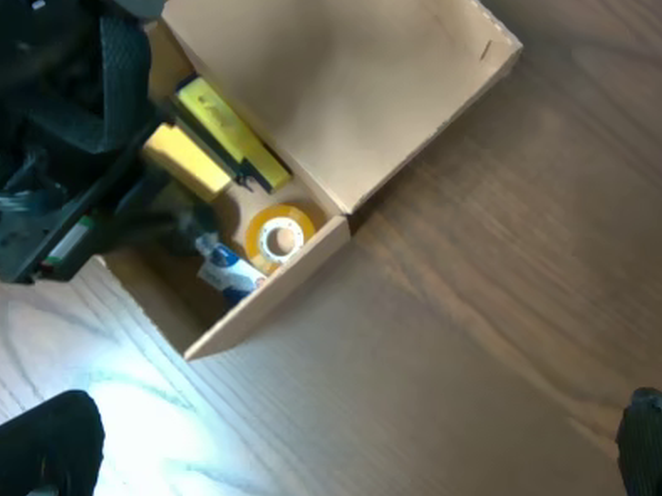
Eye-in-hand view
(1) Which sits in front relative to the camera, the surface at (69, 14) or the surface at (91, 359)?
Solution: the surface at (69, 14)
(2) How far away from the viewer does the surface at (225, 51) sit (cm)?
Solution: 35.5 cm
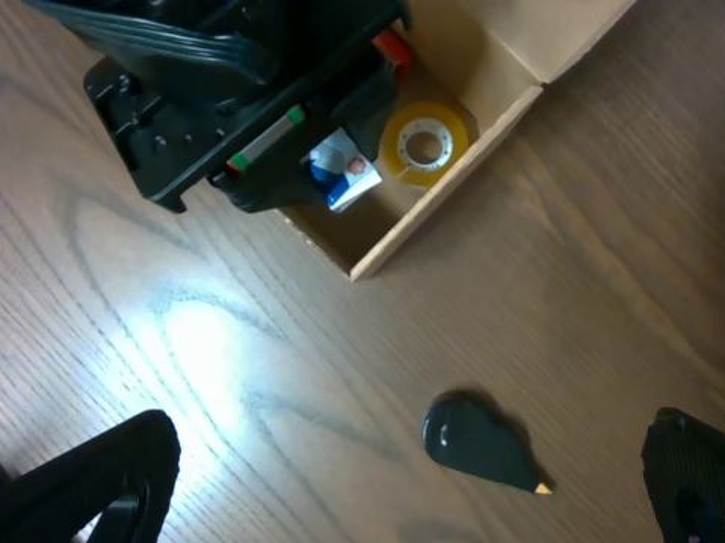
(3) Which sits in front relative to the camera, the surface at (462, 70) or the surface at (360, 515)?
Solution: the surface at (462, 70)
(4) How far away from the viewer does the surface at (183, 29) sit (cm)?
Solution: 12.2 cm
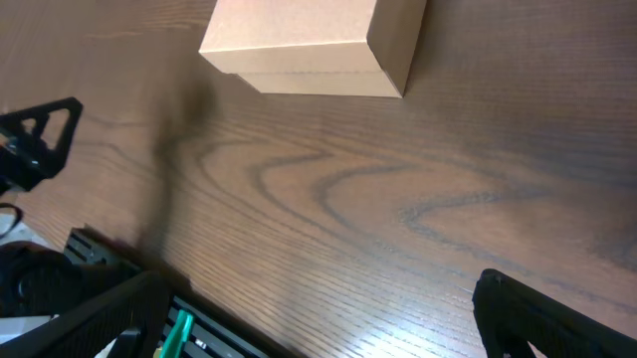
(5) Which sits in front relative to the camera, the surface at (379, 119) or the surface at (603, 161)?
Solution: the surface at (603, 161)
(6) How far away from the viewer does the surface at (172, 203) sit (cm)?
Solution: 46.2 cm
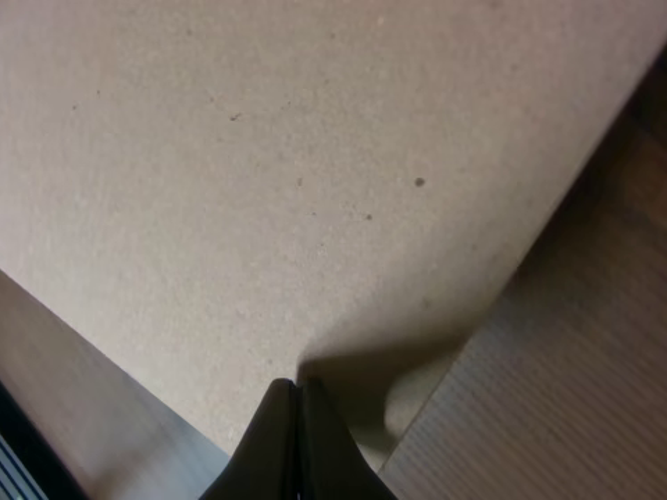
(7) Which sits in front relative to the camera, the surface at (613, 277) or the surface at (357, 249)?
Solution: the surface at (357, 249)
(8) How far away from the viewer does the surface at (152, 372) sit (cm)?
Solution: 11.3 cm
